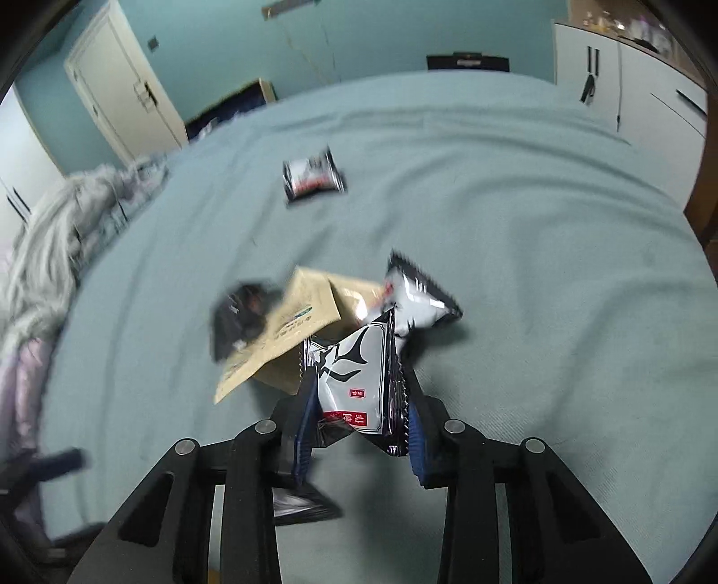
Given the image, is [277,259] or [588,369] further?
[277,259]

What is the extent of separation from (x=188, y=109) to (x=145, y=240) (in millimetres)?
1782

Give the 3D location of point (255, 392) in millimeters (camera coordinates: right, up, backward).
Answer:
(-72, -61, -177)

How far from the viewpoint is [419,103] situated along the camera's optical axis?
35.5 cm

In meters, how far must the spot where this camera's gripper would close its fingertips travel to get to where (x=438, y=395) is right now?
0.049

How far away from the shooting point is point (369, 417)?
3.42 inches

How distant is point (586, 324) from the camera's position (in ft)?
0.443

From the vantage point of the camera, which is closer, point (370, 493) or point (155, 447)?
point (370, 493)

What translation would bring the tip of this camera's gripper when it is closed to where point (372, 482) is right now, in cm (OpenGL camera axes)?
(0.6, -6.1, -0.2)

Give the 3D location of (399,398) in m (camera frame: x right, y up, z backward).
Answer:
(0.014, -0.032, -0.092)

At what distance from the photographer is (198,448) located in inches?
2.38

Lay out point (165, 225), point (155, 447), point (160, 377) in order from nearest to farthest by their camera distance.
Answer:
1. point (155, 447)
2. point (160, 377)
3. point (165, 225)

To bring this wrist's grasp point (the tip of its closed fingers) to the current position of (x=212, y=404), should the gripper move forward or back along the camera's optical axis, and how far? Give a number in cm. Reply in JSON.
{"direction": "forward", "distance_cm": 5.1}

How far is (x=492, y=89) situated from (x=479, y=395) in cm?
54.7

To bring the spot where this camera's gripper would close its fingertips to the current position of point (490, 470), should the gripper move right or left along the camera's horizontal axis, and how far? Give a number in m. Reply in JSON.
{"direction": "right", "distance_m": 0.030}

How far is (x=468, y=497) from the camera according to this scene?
4.5 cm

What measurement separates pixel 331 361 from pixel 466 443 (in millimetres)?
56

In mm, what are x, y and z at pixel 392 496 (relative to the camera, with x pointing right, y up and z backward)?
(18, -104, -124)

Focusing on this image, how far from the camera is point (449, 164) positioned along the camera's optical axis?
0.813ft

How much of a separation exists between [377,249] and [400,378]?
0.135 m

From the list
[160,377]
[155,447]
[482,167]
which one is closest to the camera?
[155,447]

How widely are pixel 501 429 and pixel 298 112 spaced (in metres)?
0.621

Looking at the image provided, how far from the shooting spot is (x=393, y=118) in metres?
0.339

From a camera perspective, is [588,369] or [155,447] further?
[155,447]

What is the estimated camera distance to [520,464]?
56 mm

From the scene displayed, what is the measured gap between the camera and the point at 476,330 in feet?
0.519
